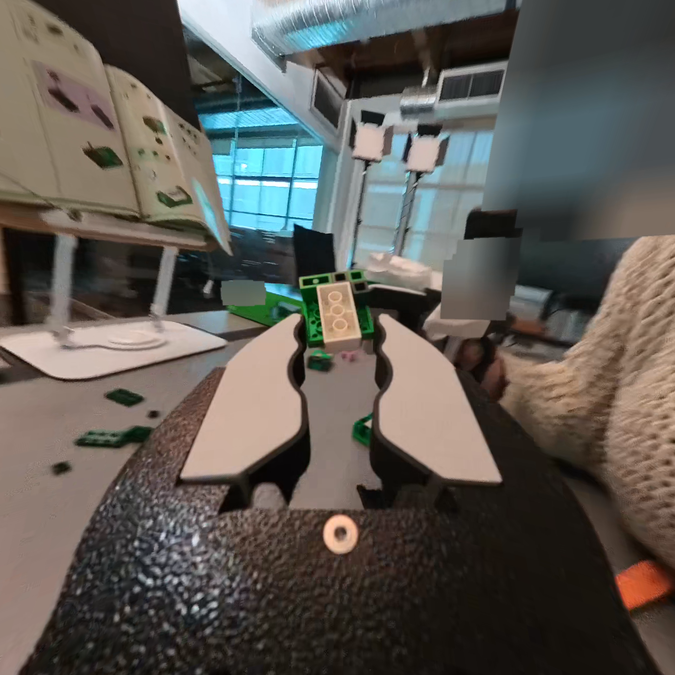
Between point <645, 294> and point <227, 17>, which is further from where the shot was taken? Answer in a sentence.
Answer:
I think point <227, 17>.
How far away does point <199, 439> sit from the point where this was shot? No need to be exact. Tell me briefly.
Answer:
Roughly 3 inches.
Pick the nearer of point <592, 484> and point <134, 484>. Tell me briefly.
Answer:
Closer: point <134, 484>
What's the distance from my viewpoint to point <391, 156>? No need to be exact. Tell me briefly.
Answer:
165 inches from the camera.
